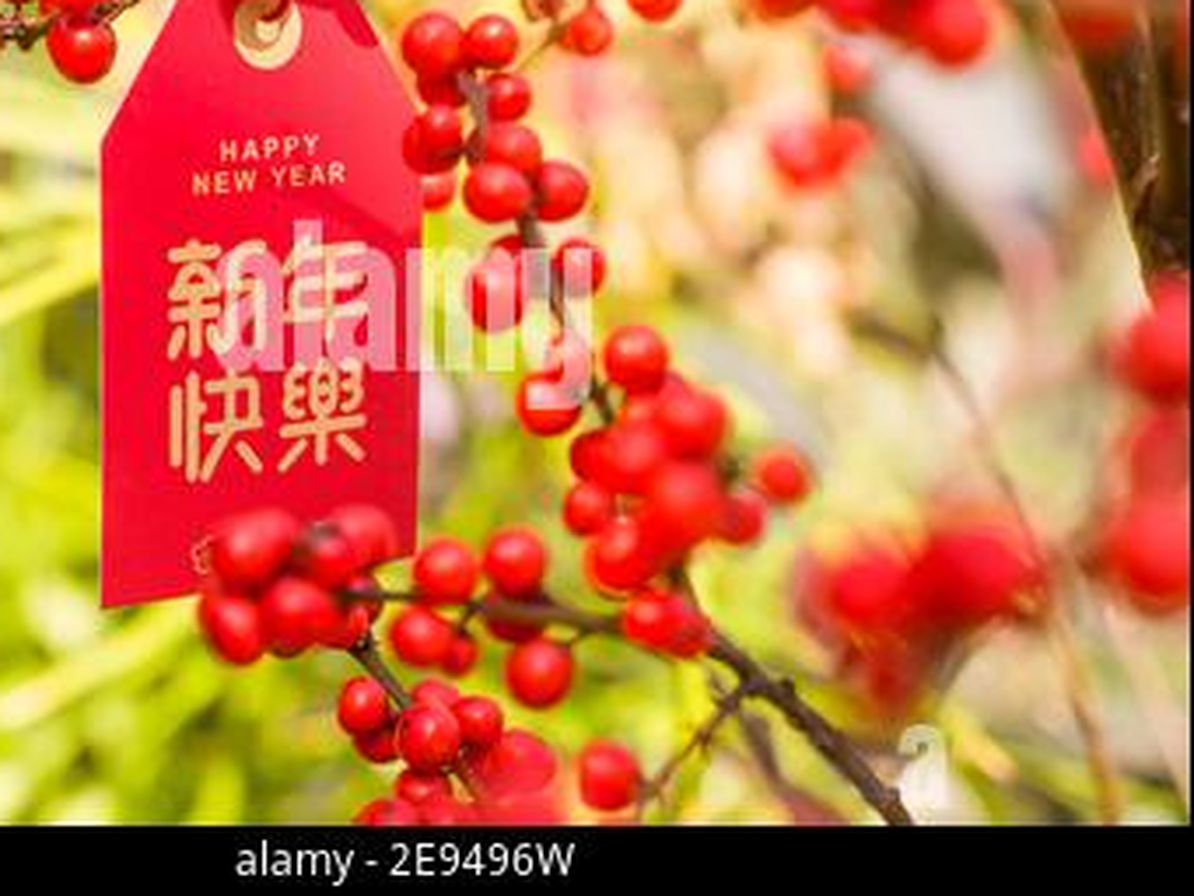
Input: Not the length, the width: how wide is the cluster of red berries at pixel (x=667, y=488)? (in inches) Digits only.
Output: 1.1
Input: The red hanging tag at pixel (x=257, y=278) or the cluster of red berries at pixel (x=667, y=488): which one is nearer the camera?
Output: cluster of red berries
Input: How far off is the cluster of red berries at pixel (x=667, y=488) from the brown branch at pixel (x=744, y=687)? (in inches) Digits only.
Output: 1.5
